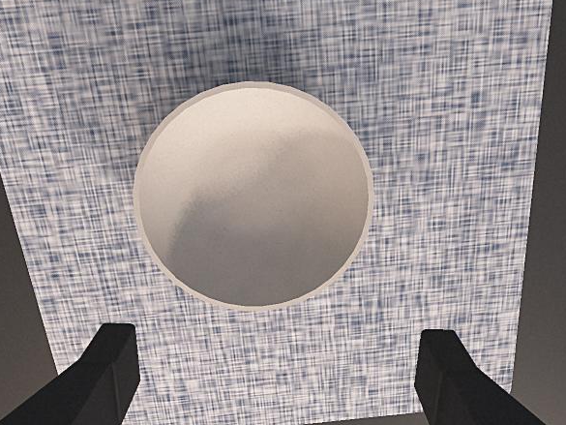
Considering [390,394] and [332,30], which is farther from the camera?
[390,394]

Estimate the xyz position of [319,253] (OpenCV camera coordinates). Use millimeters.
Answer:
(21, 23, 260)

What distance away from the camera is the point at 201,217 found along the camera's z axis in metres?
0.26

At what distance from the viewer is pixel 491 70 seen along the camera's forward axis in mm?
249

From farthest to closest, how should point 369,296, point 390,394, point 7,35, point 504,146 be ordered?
1. point 390,394
2. point 369,296
3. point 504,146
4. point 7,35

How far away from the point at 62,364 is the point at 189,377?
0.267 ft

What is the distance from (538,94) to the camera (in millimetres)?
255

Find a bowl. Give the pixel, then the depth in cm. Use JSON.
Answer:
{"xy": [253, 196], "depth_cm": 26.0}

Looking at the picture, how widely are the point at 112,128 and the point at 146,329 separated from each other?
5.01 inches

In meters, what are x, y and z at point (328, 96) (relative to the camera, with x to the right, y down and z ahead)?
(0.025, -0.063, 0.248)

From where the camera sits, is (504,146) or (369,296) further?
(369,296)

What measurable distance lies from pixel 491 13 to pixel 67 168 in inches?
9.54

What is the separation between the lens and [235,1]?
9.03 inches

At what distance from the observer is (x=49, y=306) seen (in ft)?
0.91

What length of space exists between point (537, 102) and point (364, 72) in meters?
0.10

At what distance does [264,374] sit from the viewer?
12.02 inches

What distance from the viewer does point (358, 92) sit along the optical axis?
9.78 inches

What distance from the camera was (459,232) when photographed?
0.919ft
